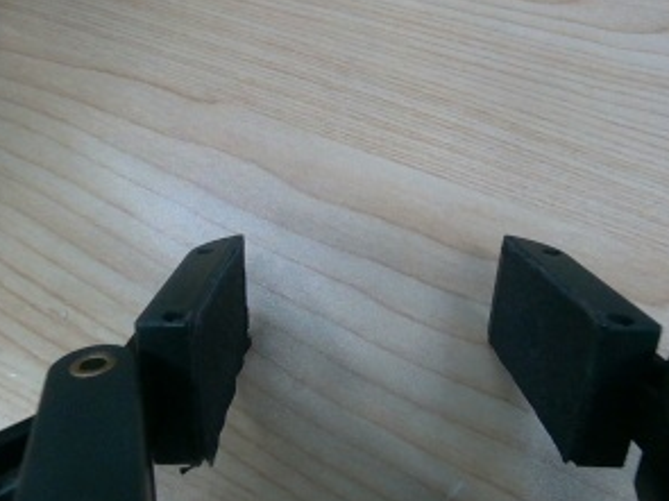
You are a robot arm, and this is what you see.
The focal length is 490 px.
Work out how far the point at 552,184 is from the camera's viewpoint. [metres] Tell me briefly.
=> The point at 552,184 sits 0.13 m from the camera.
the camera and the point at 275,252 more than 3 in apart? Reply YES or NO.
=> YES
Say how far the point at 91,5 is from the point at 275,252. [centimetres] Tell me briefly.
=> The straight-line distance between the point at 91,5 and the point at 275,252 is 12 cm.
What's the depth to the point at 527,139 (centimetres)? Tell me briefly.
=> From where the picture was taken, the point at 527,139 is about 14 cm away.
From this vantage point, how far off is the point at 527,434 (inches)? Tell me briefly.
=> The distance between the lens and the point at 527,434 is 4 in.
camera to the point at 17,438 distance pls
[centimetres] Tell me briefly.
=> The distance from the camera to the point at 17,438 is 6 cm.
